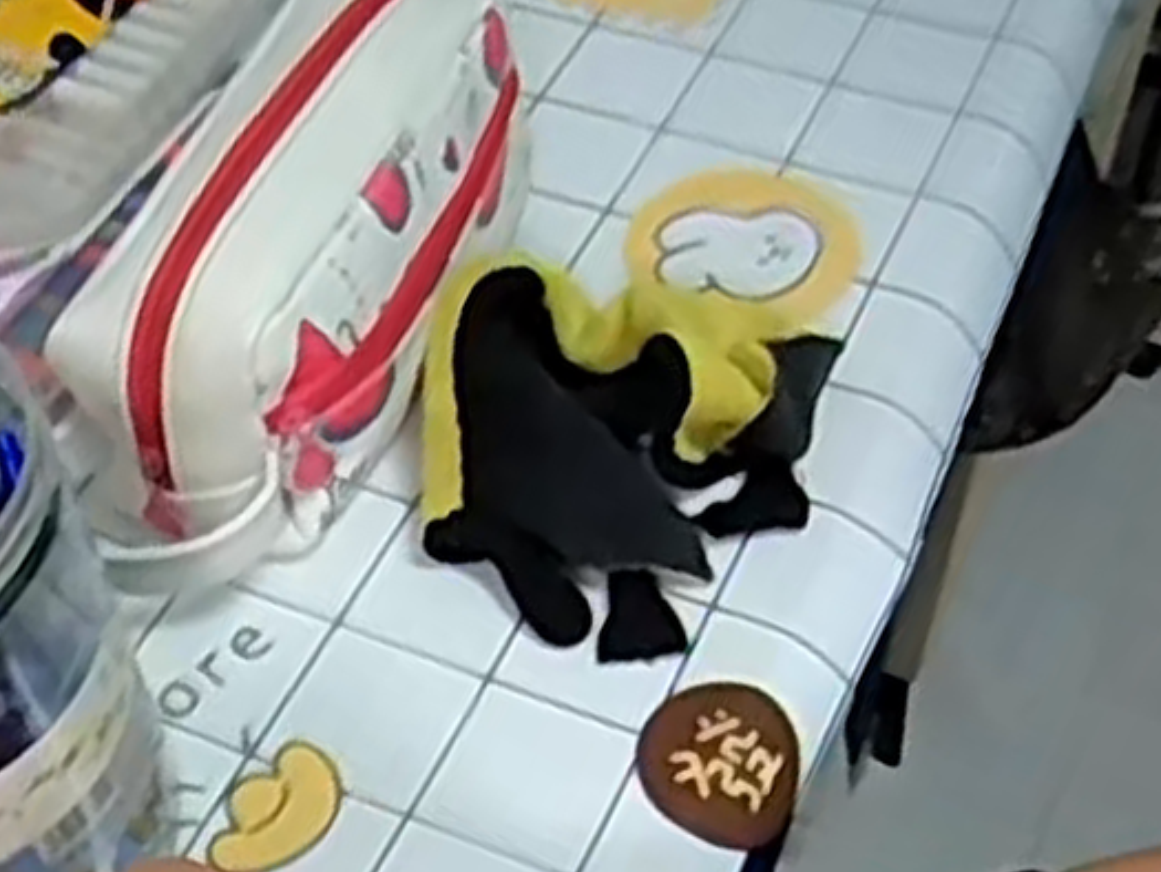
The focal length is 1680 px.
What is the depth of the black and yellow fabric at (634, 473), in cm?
50.3
